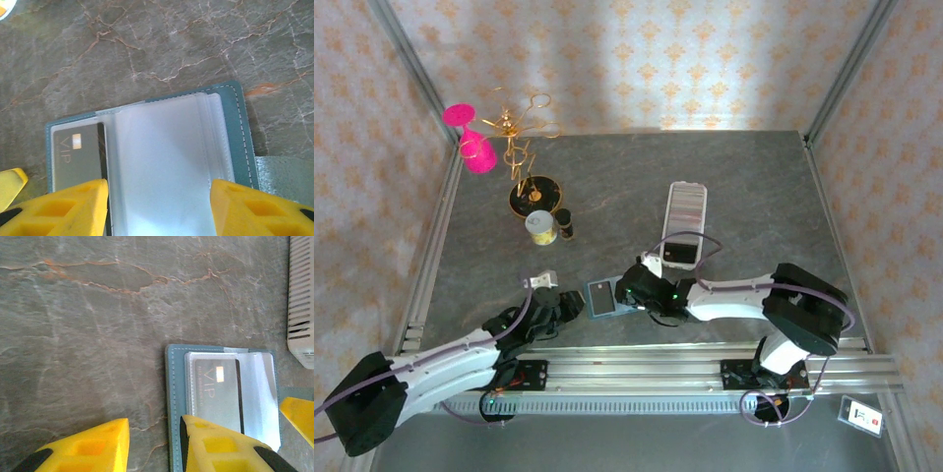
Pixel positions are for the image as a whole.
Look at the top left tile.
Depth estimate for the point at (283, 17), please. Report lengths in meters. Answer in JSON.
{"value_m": 0.101}

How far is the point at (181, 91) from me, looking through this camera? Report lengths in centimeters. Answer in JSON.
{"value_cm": 12.1}

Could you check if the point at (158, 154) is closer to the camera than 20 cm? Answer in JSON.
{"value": true}

